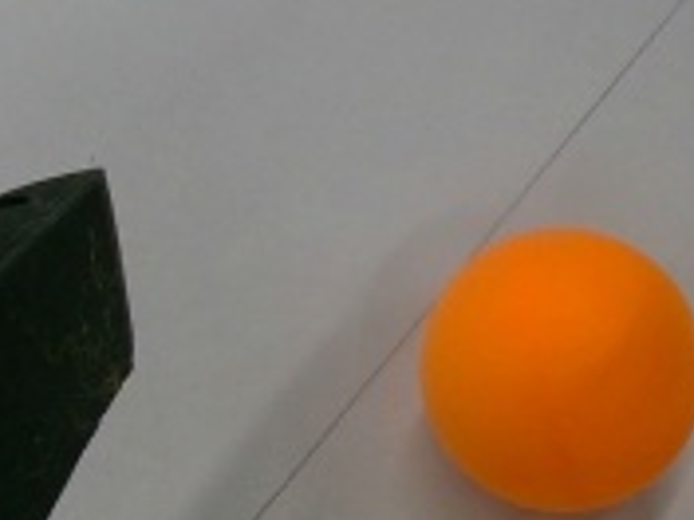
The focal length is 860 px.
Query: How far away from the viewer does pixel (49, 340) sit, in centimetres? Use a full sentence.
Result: In camera coordinates, pixel (49, 340) has a depth of 8.5 centimetres.
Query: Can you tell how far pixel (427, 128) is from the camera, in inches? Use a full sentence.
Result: Relative to the camera, pixel (427, 128) sits at a depth of 6.5 inches.
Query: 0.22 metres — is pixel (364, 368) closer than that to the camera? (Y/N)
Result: Y.
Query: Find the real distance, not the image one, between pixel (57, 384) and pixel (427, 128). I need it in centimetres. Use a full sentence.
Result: As the crow flies, pixel (57, 384) to pixel (427, 128) is 9.7 centimetres.
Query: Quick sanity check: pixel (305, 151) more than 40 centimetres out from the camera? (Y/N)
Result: N.
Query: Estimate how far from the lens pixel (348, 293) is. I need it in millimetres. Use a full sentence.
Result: The depth of pixel (348, 293) is 149 millimetres.
